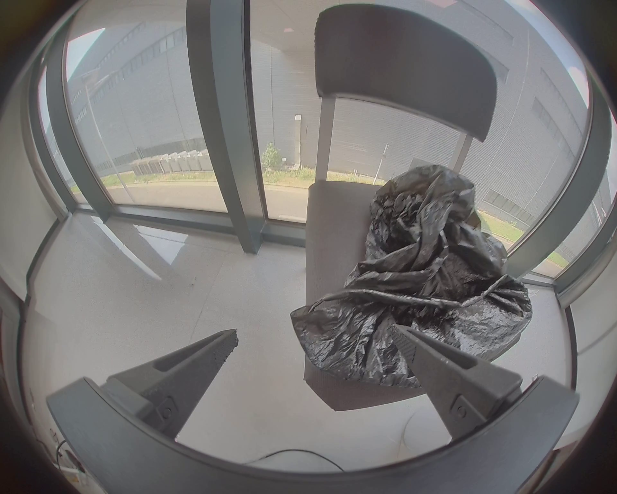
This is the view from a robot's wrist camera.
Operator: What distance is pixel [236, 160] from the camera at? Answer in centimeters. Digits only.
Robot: 39.3
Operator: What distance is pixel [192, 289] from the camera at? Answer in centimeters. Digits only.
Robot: 58.0
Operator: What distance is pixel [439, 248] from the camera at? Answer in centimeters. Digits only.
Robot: 14.1
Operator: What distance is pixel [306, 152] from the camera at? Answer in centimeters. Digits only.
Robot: 51.2
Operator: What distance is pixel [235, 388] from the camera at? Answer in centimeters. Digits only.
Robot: 40.3
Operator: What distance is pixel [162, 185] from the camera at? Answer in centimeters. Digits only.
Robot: 65.4
